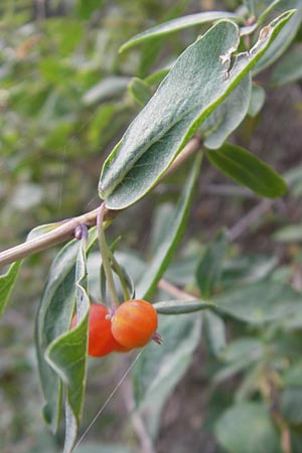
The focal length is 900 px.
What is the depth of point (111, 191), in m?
0.137
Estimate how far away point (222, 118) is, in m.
0.156
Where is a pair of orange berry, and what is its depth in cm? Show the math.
Position in the image: (120, 327)
Endpoints: (71, 327), (156, 318)
Span in the image = √((156 − 71)² + (327 − 318)²) = 85 px
Actual span ≈ 1.2 cm
Distance from the camera = focal length × actual span ÷ span in the image = 900 × 1.2 ÷ 85 = 12.7 cm
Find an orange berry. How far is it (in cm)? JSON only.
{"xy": [99, 331], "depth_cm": 13.3}
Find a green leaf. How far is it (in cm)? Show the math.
Position in the image: (55, 324)
Endpoints: (49, 427), (69, 242)
Span in the image = √((69 − 49)² + (427 − 242)²) = 186 px
Actual span ≈ 3.0 cm
Distance from the camera = focal length × actual span ÷ span in the image = 900 × 3.0 ÷ 186 = 14.5 cm
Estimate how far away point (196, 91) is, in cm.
12.6
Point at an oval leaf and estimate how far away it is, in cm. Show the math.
Position in the image: (179, 110)
Endpoints: (105, 198), (290, 11)
Span in the image = √((290 − 105)² + (198 − 11)²) = 263 px
Actual span ≈ 3.7 cm
Distance from the camera = focal length × actual span ÷ span in the image = 900 × 3.7 ÷ 263 = 12.7 cm
